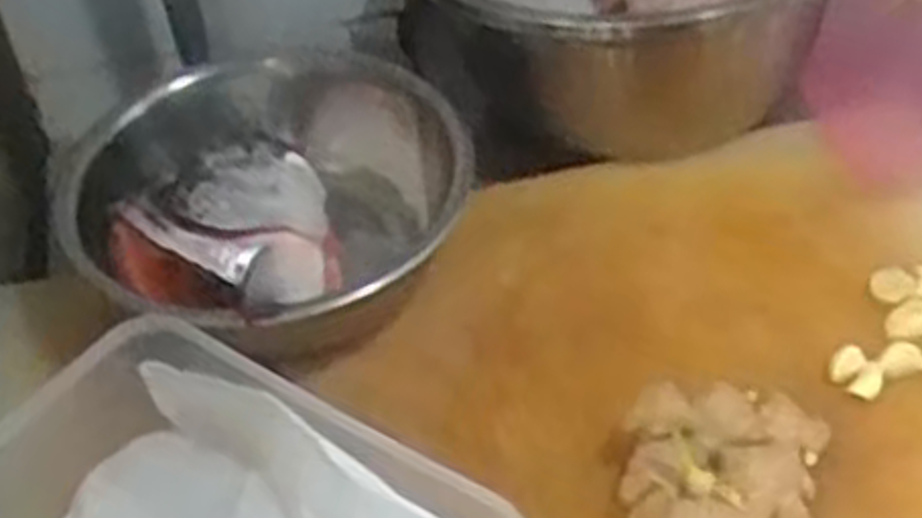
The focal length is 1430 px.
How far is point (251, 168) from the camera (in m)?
0.795
